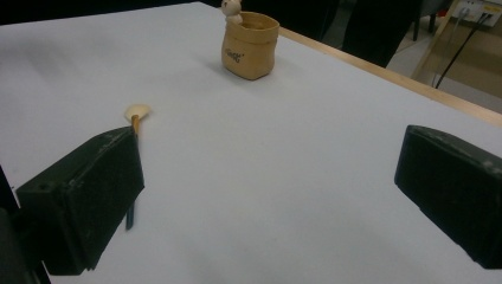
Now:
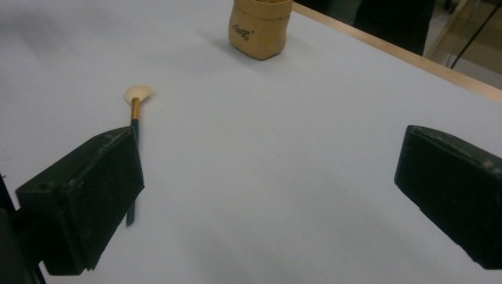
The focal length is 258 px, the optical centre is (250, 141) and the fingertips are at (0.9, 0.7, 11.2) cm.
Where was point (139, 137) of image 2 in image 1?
[138, 150]
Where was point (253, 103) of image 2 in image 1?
[245, 119]
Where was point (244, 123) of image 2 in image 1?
[236, 137]
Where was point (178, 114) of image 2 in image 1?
[174, 129]
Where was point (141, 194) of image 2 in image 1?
[140, 197]
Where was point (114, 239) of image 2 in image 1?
[114, 239]
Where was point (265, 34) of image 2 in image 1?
[255, 57]
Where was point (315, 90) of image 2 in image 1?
[302, 106]
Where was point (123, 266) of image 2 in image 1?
[122, 267]
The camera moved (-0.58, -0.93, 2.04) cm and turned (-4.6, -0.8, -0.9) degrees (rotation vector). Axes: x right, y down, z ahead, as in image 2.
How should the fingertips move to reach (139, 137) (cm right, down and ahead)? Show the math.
Same point in image 1: (138, 150)
Lens distortion: small
Without the rotation = (138, 150) rotated by (4.6, 0.8, 0.9) degrees = (142, 128)
Shift in y = 128 - 137 = -9 px, too small to triangulate
Estimated depth ≈ 24.3 cm
Right of the camera = (x - centre x) × depth / focal length = (139 - 250) × 24.3 / 258 = -10.5 cm
Down from the camera = (y - centre y) × depth / focal length = (137 - 141) × 24.3 / 258 = -0.4 cm
Offset = (right, down, depth) - fingertips = (-10.5, -0.4, 24.3) - (0.9, 0.7, 11.2) = (-11.4, -1.1, 13.1) cm
Would the fingertips close on that exact spot? no
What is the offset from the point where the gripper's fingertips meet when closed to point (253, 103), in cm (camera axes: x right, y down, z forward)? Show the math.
Same point in image 1: (245, 119)
Lens distortion: small
Without the rotation = (245, 119) rotated by (4.6, 0.8, 0.9) degrees = (249, 98)
Shift in y = 98 - 103 = -5 px, too small to triangulate
Estimated depth ≈ 29.5 cm
Right of the camera = (x - centre x) × depth / focal length = (253 - 250) × 29.5 / 258 = 0.3 cm
Down from the camera = (y - centre y) × depth / focal length = (103 - 141) × 29.5 / 258 = -4.3 cm
Offset = (right, down, depth) - fingertips = (0.3, -4.3, 29.5) - (0.9, 0.7, 11.2) = (-0.6, -5.0, 18.3) cm
Would the fingertips close on that exact spot? no
